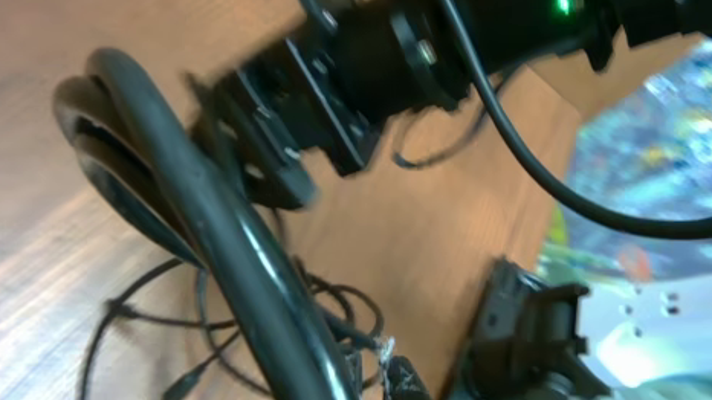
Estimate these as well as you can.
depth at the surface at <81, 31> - 49 centimetres
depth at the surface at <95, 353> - 37 centimetres
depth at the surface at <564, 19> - 18 centimetres
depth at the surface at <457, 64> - 21 centimetres
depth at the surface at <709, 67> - 72 centimetres
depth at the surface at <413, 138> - 63 centimetres
